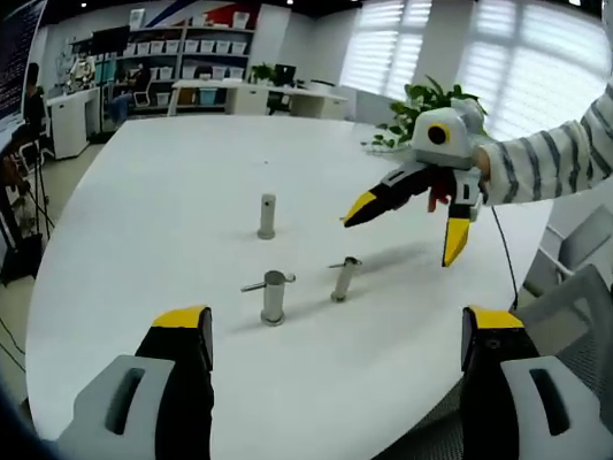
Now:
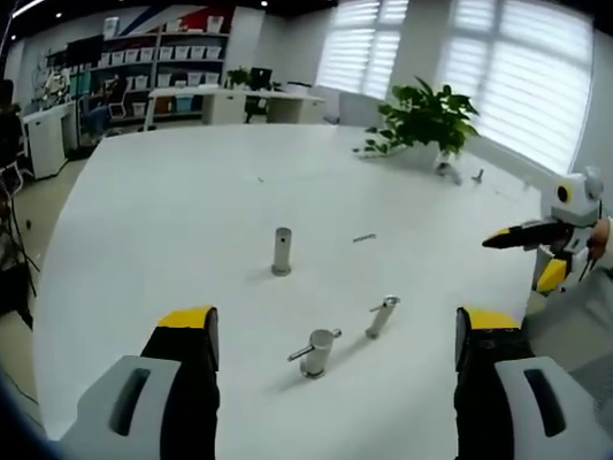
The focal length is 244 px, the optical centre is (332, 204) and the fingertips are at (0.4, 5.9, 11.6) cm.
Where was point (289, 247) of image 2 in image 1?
[274, 212]
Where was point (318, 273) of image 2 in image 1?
[300, 239]
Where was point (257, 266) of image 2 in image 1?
[244, 230]
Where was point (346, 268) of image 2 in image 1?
[326, 238]
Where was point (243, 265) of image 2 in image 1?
[233, 228]
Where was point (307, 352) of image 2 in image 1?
[260, 288]
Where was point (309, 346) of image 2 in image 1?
[262, 283]
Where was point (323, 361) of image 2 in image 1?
[280, 305]
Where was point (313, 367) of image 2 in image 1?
[272, 314]
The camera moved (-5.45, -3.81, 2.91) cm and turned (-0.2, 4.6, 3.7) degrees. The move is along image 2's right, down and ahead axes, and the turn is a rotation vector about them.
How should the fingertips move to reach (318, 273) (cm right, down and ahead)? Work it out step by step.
Match in image 1: (300, 239)
Lens distortion: small
Without the rotation = (300, 239) rotated by (0.2, -4.6, -3.7) degrees = (282, 241)
Disparity in x = 282 − 318 = -36 px
Pixels from centre = 282 − 332 = -50 px
Depth = (focal length × move right − pixels from centre × move ahead) ÷ disparity = (244 × (-5.45) − (-50) × 2.91) ÷ (-36) = (-1329.8 − (-145.5)) ÷ (-36) = -1184.3 ÷ (-36) = 32.9 cm
Right of the camera ≈ -2.0 cm
Down from the camera ≈ 9.5 cm
From the fingertips = (right, down, depth) − fingertips = (-2.0, 9.5, 32.9) − (0.4, 5.9, 11.6) = (-2.4, 3.6, 21.3) cm
Is that point where the fingertips would close? no
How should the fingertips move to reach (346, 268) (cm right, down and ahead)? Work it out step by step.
Match in image 1: (326, 238)
Lens distortion: small
Without the rotation = (326, 238) rotated by (0.2, -4.6, -3.7) degrees = (309, 238)
Disparity in x = 309 − 346 = -37 px
Pixels from centre = 309 − 332 = -23 px
Depth = (focal length × move right − pixels from centre × move ahead) ÷ disparity = (244 × (-5.45) − (-23) × 2.91) ÷ (-37) = (-1329.8 − (-66.93)) ÷ (-37) = -1262.87 ÷ (-37) = 34.1 cm
Right of the camera ≈ 2.0 cm
Down from the camera ≈ 9.1 cm
From the fingertips = (right, down, depth) − fingertips = (2.0, 9.1, 34.1) − (0.4, 5.9, 11.6) = (1.6, 3.2, 22.5) cm
Is that point where the fingertips would close? no
